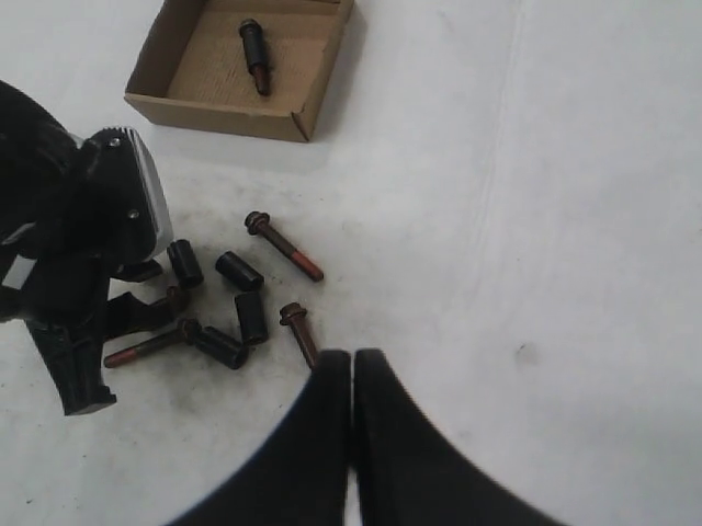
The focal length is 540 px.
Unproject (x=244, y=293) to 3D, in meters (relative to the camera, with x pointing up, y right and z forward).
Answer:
(-0.038, -0.077, 0.381)

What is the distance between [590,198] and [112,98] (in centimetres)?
41.7

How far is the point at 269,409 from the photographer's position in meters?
0.362

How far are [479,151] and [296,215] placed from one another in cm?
14.6

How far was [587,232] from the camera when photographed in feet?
1.183

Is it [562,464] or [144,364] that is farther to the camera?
[144,364]

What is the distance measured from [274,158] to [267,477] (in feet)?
1.257

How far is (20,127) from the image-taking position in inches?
9.26

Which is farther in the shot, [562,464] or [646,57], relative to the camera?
[646,57]

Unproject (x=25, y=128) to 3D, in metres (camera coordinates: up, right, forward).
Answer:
(0.048, -0.144, 0.239)

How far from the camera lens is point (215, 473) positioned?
1.159 feet

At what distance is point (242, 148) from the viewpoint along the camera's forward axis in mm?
448

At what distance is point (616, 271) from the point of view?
347 millimetres

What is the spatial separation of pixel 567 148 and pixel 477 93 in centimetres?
8.1

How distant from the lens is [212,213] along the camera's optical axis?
1.410 feet

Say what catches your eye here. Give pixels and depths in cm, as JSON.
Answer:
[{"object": "cardboard box", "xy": [214, 118], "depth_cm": 43.5}]

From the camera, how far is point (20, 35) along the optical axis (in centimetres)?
56.0

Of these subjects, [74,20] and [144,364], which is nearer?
[144,364]
